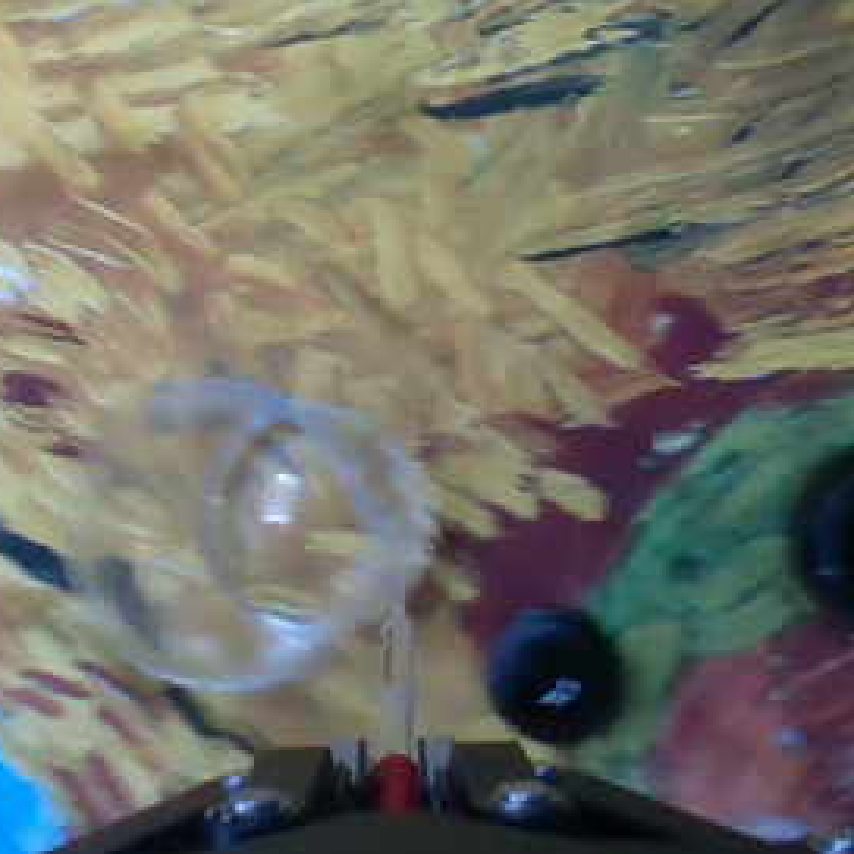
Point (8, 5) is 0.0 cm above the table.
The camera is 47.8 cm above the table.
